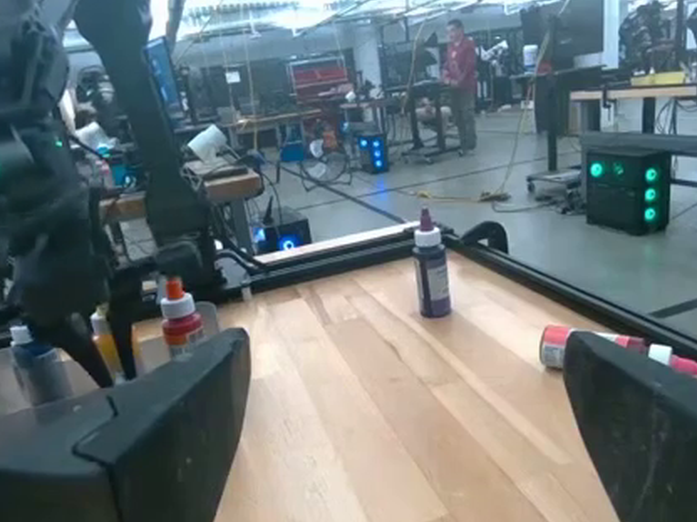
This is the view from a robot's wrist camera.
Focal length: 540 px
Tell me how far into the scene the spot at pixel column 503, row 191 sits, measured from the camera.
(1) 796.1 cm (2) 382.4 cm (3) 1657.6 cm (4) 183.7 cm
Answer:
2
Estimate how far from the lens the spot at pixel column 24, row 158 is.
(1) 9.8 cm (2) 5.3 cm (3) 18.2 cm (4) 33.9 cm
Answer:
4
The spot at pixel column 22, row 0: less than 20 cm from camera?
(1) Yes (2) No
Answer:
2
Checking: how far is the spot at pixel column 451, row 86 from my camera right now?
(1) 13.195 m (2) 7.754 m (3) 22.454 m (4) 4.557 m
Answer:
4
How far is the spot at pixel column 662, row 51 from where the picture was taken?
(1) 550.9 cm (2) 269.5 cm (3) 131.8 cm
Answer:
2
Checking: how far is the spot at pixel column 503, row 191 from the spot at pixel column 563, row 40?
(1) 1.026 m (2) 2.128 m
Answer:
1
